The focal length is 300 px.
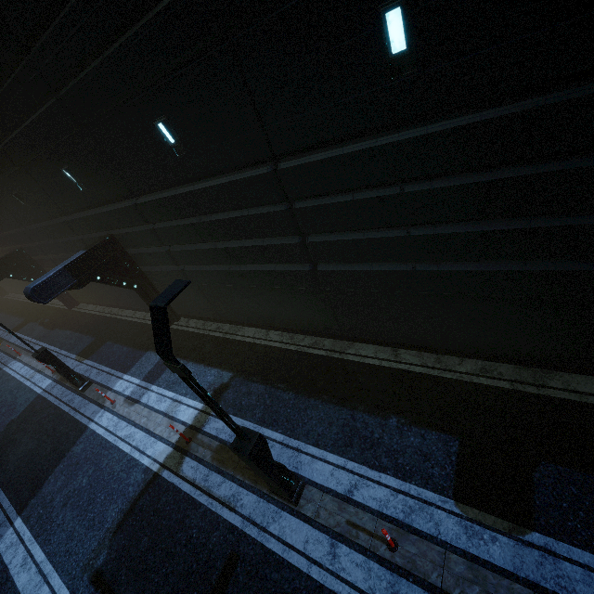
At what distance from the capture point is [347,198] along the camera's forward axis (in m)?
6.34

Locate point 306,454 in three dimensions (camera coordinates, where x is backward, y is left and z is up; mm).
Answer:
(-7543, -248, -3995)

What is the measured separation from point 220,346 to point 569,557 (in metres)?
10.7

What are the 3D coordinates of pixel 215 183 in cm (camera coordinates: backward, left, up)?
(-774, 212, 296)

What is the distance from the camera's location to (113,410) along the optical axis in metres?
11.5

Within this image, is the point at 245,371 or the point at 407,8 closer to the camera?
the point at 407,8

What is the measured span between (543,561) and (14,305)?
124 feet

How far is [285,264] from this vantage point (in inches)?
342

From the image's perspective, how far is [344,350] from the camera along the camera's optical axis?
967cm

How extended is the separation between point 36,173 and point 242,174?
34.7 feet

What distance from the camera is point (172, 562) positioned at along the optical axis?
6.75m

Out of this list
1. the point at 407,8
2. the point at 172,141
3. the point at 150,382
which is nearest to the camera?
the point at 407,8

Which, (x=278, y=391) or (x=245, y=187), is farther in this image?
(x=278, y=391)

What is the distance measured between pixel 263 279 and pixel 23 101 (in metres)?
8.96

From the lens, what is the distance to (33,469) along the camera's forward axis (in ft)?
34.6

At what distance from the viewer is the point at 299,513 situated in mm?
6621

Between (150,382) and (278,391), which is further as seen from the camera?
(150,382)

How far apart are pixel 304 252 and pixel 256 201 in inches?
71.3

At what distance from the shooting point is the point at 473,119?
4.50 meters

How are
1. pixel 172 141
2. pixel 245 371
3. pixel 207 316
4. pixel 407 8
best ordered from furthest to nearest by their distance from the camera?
1. pixel 207 316
2. pixel 245 371
3. pixel 172 141
4. pixel 407 8

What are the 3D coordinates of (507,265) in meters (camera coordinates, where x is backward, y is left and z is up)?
(-5.81, -4.11, 0.61)

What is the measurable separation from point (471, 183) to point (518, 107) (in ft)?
3.78

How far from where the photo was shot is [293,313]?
34.5 ft
